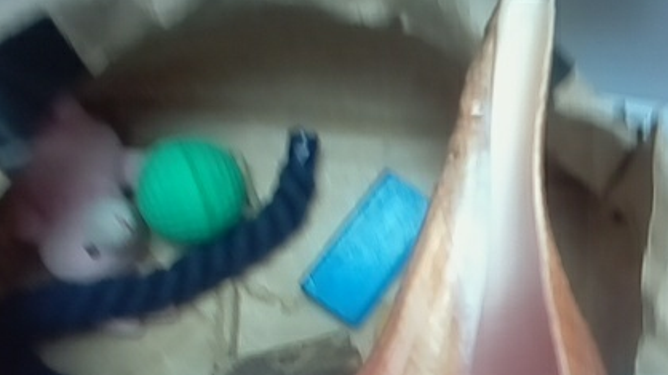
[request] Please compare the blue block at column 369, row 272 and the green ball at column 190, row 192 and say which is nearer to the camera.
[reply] The green ball is nearer the lens.
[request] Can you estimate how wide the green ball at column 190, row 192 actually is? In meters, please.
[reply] About 0.04 m, judging by the image.
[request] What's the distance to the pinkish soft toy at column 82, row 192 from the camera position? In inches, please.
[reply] Estimated at 7 in.
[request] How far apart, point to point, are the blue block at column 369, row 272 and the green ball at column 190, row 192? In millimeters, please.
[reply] About 74 mm.
